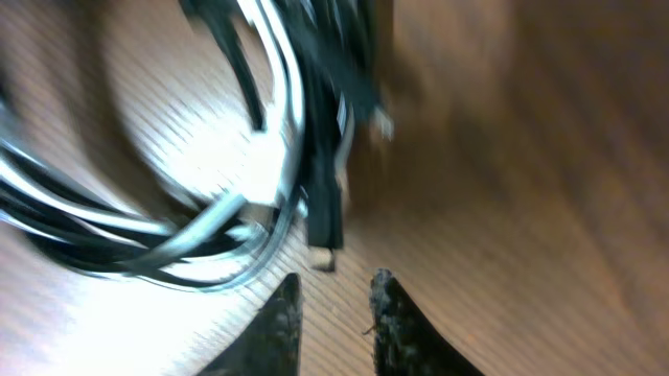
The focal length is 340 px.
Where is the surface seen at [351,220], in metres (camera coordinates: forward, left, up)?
(0.122, -0.007, -0.012)

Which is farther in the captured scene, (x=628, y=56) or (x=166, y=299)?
(x=166, y=299)

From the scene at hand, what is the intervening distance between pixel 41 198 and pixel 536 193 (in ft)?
0.572

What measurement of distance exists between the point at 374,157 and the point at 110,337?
0.135 meters

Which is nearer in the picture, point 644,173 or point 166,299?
point 644,173

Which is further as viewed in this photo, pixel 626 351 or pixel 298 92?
pixel 626 351

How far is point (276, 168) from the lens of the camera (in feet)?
0.351

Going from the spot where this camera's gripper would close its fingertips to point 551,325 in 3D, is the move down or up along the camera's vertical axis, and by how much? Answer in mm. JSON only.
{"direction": "down", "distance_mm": 19}

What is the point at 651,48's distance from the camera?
10.1 centimetres

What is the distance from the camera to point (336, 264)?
0.127 m

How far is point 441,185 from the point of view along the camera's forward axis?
0.382 ft

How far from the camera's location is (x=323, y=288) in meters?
0.131

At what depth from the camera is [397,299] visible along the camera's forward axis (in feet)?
0.262

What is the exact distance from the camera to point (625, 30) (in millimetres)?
100

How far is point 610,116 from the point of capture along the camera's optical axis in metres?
0.107

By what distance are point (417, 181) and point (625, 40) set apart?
74mm

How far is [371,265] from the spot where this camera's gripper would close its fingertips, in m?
0.035

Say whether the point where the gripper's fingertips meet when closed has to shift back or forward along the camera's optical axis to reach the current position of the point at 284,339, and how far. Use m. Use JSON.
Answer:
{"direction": "back", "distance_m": 0.018}

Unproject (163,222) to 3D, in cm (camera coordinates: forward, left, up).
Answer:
(12.5, 6.2, -1.3)

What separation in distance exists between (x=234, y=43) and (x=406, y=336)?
3.80 inches

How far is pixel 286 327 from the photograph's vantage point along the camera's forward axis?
80 mm

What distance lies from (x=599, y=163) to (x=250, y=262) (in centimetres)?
12.6

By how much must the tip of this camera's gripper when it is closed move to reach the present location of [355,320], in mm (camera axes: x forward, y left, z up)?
(39, -10, -18)

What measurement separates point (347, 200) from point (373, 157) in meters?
0.018

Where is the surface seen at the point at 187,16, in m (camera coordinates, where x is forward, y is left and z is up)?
(0.106, 0.045, 0.054)
